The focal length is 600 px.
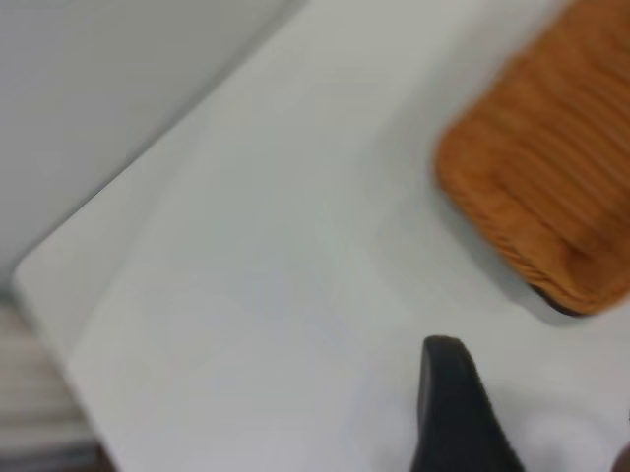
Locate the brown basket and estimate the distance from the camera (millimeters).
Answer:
[551, 186], 572 millimeters

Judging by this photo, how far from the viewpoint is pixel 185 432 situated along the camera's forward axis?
67.2cm

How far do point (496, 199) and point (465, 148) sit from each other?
5.5cm

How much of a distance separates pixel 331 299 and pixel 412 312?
0.089 metres

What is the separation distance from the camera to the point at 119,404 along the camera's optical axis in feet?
2.298

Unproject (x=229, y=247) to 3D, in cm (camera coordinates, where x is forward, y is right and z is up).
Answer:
(70.0, -10.7, -0.5)

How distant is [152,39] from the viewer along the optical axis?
26.42 inches

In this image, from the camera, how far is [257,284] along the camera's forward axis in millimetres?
682

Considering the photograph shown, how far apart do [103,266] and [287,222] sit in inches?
9.45

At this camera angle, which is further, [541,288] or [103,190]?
[103,190]

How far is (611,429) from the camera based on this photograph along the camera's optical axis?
56.3cm

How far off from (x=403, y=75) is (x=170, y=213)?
0.318m

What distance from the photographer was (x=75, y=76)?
63.6cm

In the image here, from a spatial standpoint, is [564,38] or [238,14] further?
[238,14]

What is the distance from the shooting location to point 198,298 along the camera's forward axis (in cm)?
69.9

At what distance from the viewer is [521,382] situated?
0.591m

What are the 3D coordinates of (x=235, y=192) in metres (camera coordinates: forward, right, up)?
(0.712, -0.102, 0.061)
